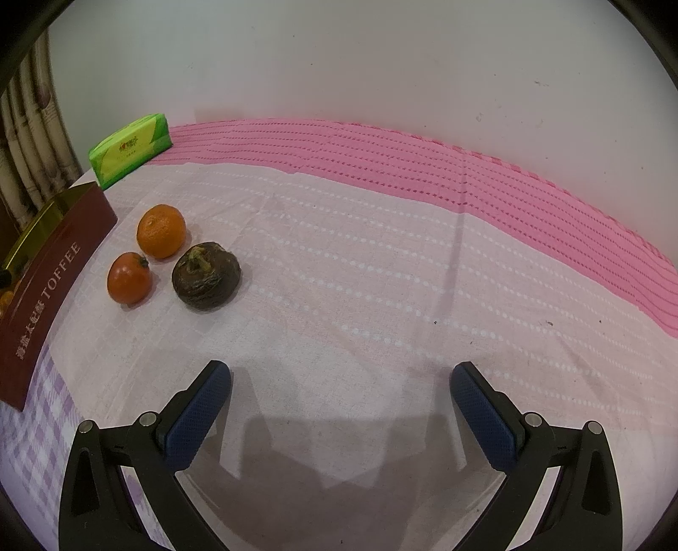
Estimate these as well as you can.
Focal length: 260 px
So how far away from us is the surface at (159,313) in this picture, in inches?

Somewhere near 5.1 inches.

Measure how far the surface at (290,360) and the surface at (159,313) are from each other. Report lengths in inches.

It's about 3.5 inches.

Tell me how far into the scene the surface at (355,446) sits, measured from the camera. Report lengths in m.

Its depth is about 0.093 metres.

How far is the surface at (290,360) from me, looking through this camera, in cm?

It's 11.6 centimetres away.

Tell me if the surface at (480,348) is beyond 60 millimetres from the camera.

yes

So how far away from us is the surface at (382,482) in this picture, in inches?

3.3 inches, roughly.

